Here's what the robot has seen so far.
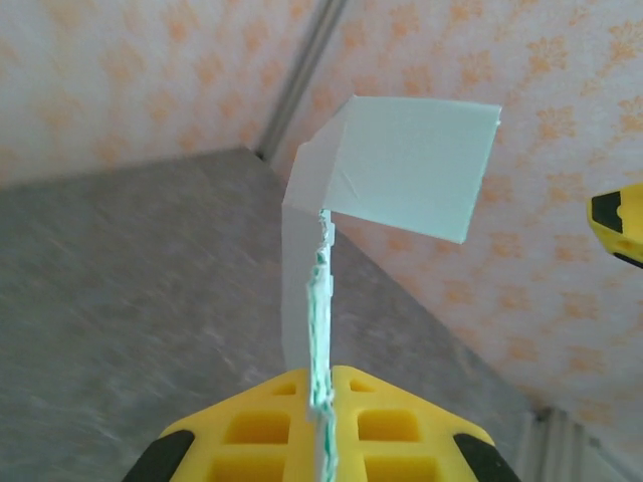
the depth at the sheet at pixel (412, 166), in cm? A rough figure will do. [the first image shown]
10 cm
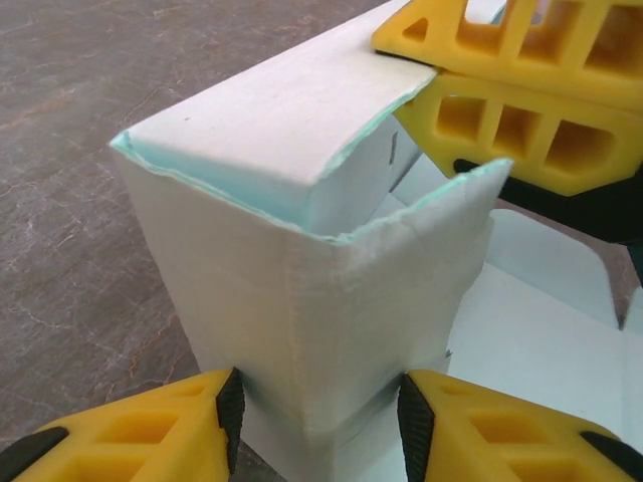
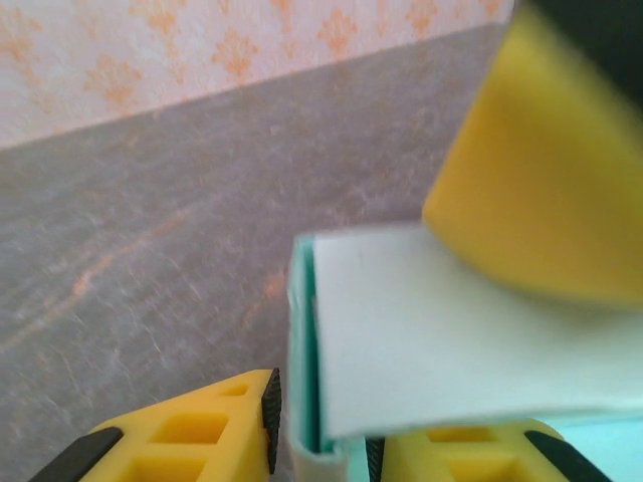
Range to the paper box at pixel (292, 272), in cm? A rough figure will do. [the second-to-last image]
6 cm
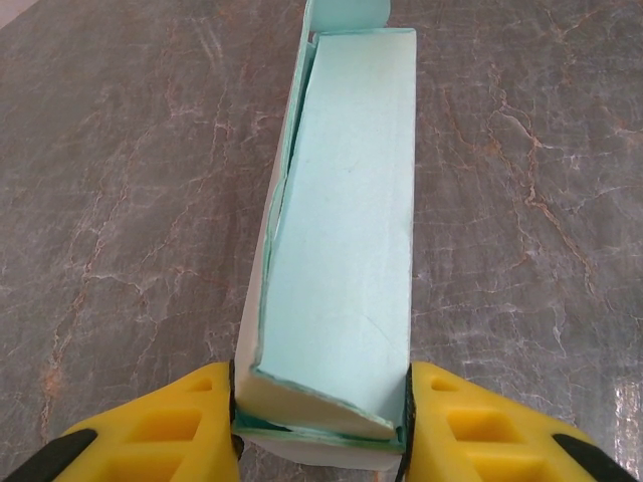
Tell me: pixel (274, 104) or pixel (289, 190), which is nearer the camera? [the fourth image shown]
pixel (289, 190)
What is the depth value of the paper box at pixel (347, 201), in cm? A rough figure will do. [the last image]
11 cm
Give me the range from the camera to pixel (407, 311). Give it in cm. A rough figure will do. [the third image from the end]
8 cm
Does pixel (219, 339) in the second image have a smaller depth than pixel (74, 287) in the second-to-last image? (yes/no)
yes
